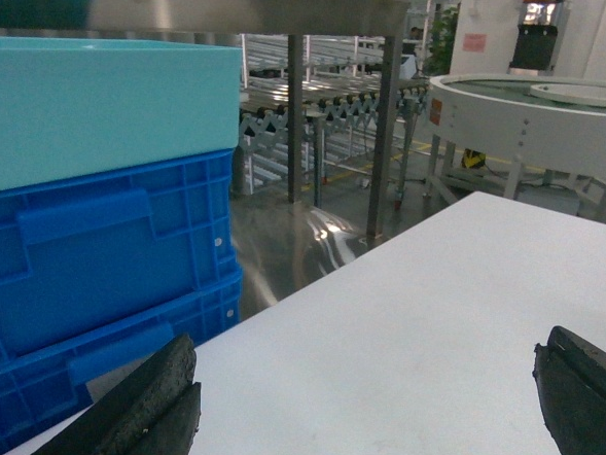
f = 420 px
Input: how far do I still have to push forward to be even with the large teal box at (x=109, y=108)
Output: about 29.2 cm
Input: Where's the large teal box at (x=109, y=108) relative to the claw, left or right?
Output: left
